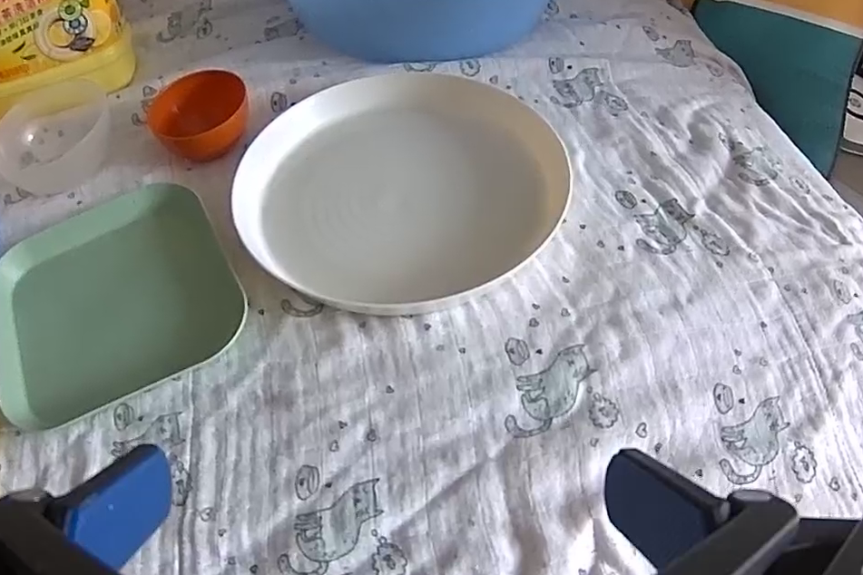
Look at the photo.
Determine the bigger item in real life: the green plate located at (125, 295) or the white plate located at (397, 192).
the white plate
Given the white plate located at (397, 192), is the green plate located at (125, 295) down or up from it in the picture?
down
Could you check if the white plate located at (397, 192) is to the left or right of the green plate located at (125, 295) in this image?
right
